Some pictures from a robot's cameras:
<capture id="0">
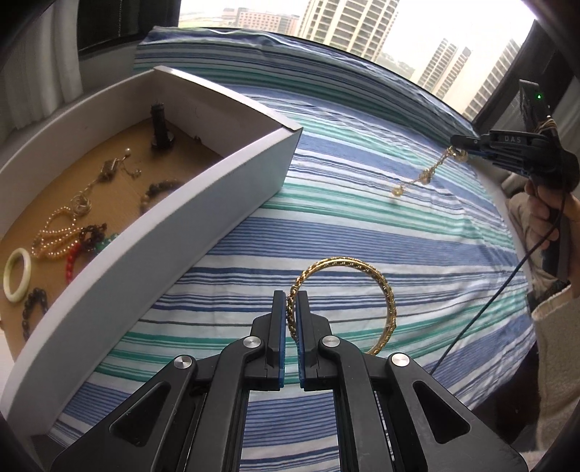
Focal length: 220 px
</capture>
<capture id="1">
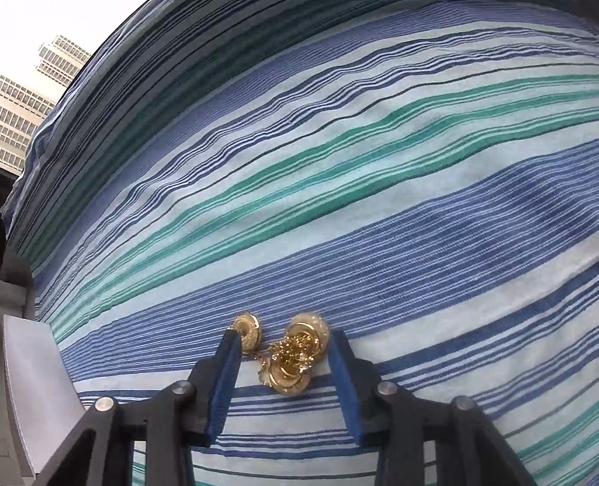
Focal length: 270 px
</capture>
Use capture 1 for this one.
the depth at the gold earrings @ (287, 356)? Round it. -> The depth is 12 centimeters.
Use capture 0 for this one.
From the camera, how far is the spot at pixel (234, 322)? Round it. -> Roughly 20 centimeters from the viewpoint.
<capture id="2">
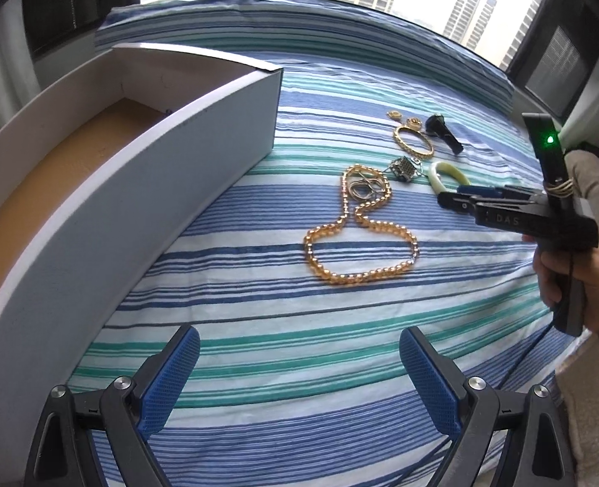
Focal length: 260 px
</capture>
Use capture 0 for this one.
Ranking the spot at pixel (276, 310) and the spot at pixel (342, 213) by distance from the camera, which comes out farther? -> I think the spot at pixel (342, 213).
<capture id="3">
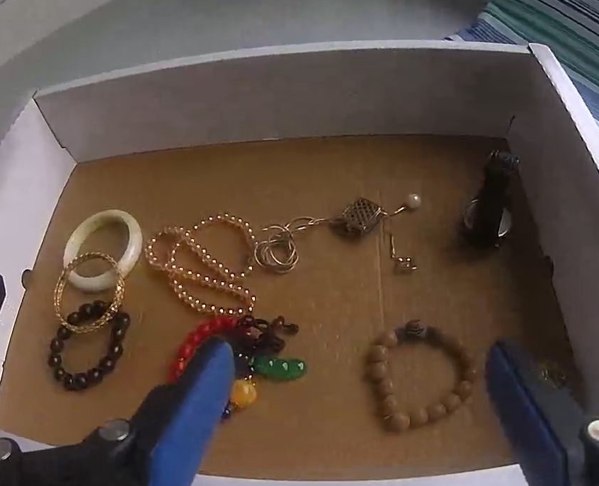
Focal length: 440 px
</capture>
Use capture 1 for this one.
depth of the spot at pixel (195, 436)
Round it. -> Roughly 5 centimeters.
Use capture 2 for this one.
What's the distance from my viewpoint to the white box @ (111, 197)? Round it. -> I'd estimate 12 centimeters.
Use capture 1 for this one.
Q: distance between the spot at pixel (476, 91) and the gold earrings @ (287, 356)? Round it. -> Best guess: 20 centimeters.
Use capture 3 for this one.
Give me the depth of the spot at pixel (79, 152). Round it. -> About 42 centimeters.
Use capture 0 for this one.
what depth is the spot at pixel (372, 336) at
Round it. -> The depth is 23 centimeters.
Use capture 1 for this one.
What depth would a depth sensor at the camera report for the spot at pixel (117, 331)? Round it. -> Its depth is about 19 centimeters.
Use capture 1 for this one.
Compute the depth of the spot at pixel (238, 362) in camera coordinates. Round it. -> It's roughly 10 centimeters from the lens.
